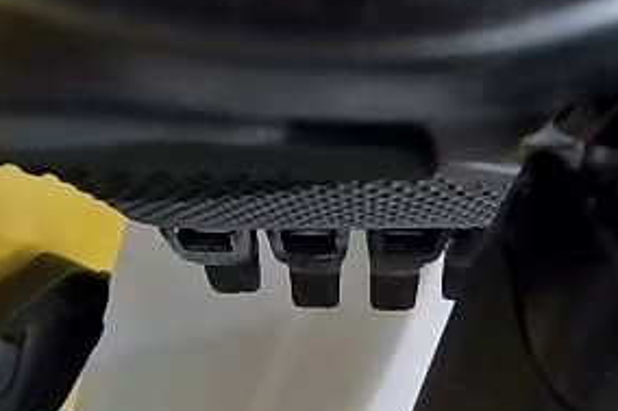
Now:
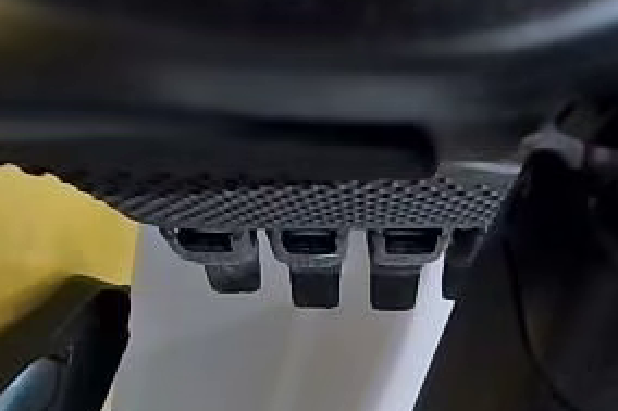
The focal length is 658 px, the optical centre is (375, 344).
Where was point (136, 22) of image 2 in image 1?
on the gripper
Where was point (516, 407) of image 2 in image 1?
on the gripper
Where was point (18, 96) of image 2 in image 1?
on the gripper
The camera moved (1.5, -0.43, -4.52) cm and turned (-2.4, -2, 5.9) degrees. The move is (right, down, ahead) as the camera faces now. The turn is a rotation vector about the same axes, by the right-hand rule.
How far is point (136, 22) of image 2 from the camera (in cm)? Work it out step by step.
In image 1: it moves with the camera, so can't triangulate
Estimated depth ≈ 5.3 cm
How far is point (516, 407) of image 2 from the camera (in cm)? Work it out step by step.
In image 1: it moves with the camera, so can't triangulate
Estimated depth ≈ 6.4 cm
